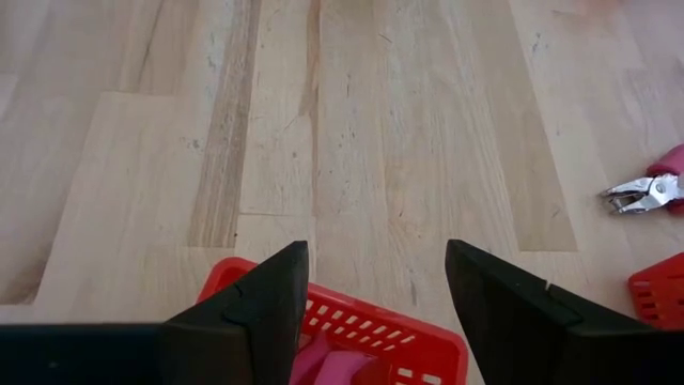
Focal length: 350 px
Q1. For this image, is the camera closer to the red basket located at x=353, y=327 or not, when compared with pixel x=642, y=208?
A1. Yes

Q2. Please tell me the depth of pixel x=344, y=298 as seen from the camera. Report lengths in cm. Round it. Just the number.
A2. 14

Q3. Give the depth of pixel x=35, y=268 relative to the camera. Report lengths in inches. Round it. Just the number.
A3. 7

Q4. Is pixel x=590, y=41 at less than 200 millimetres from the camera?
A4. No

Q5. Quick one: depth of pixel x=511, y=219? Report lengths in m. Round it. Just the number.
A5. 0.24

